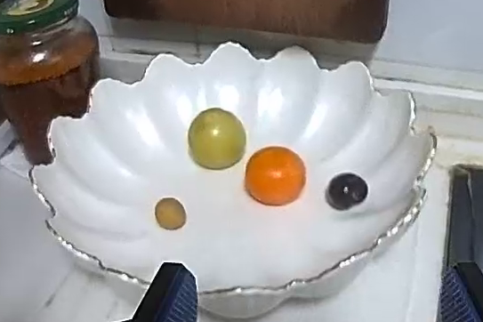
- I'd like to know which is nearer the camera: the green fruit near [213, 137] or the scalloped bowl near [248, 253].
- The scalloped bowl.
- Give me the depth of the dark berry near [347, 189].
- About 39.4cm.
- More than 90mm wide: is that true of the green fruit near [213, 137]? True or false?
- False.
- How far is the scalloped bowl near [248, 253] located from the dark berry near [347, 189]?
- About 8.4cm.
